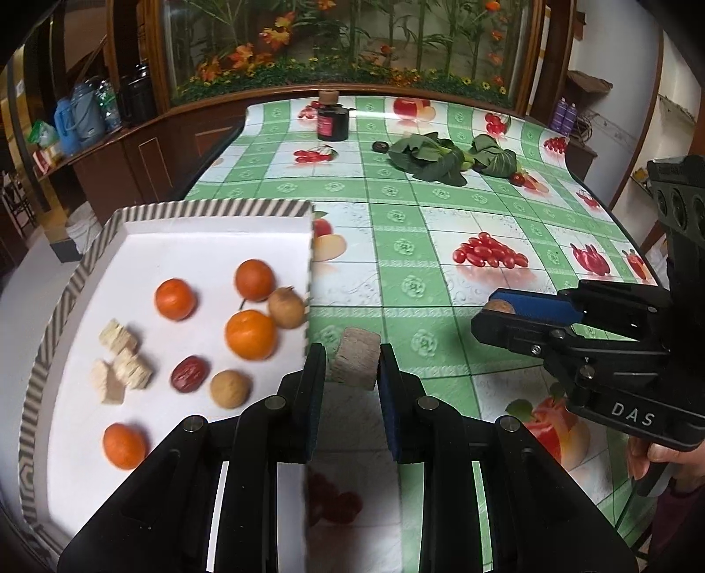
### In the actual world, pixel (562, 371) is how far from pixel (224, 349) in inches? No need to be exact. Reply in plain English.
Roughly 8 inches.

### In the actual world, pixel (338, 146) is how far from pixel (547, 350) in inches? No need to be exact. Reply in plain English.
Roughly 16 inches.

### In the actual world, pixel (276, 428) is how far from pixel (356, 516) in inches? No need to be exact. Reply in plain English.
Roughly 4 inches.

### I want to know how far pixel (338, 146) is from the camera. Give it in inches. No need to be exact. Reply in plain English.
16 inches, roughly.

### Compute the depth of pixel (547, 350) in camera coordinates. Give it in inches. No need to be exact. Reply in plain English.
4 inches from the camera.

